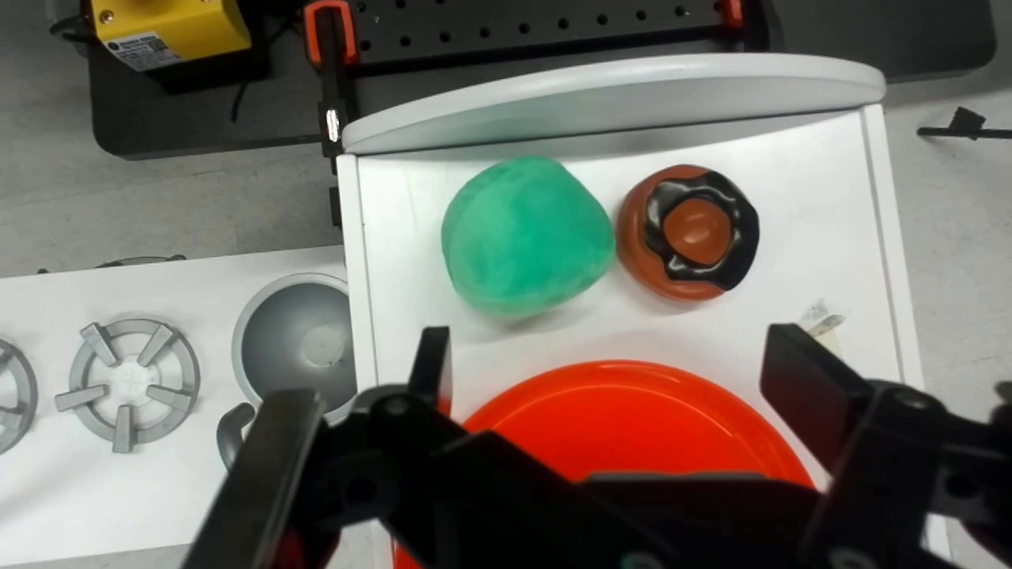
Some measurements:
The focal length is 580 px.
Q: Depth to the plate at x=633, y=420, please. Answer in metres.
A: 0.256 metres
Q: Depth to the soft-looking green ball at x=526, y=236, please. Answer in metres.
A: 0.207 metres
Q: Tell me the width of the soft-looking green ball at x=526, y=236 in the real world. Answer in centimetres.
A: 6.3 centimetres
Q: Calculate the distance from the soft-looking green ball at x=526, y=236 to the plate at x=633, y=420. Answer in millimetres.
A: 104 millimetres
